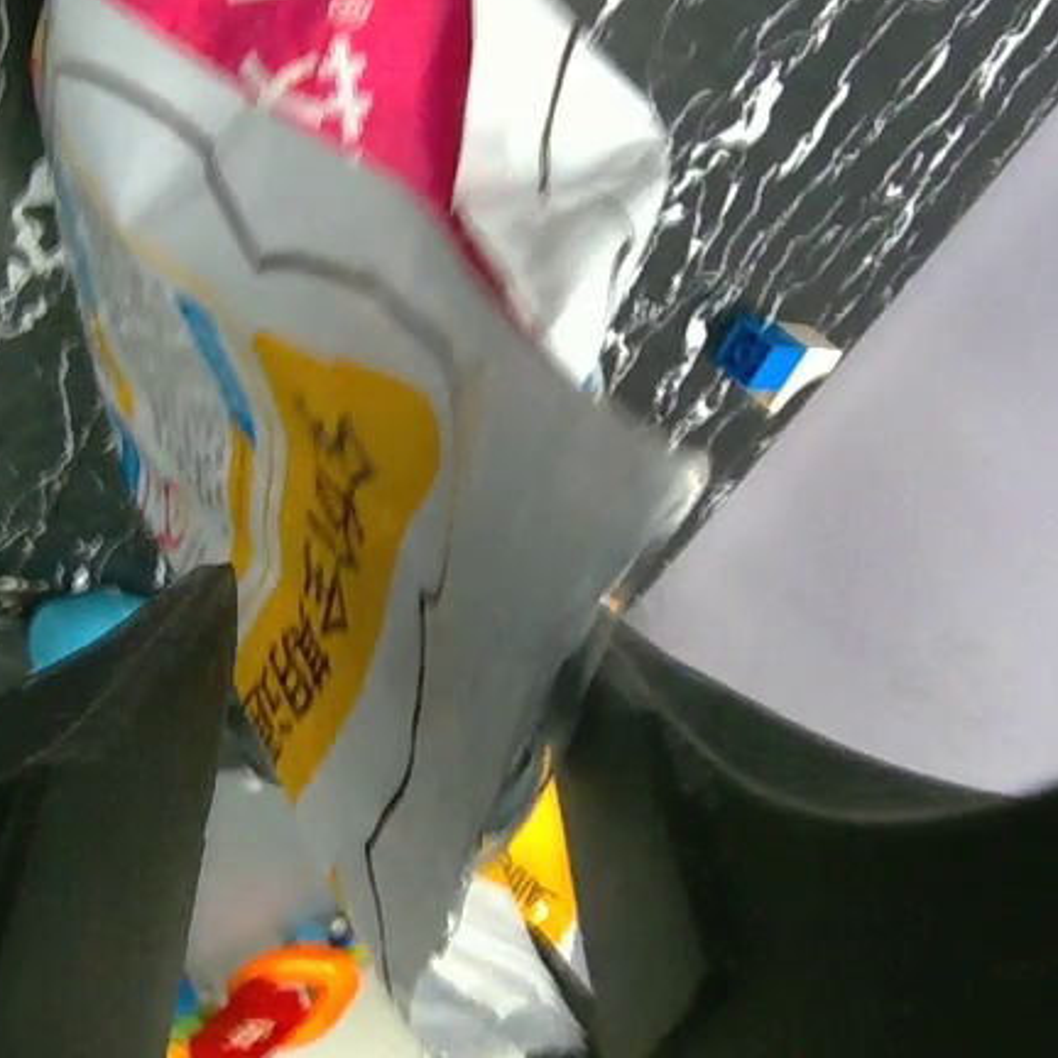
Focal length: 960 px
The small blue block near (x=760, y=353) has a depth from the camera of 58.6 cm.
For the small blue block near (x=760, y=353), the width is 4.5 cm.
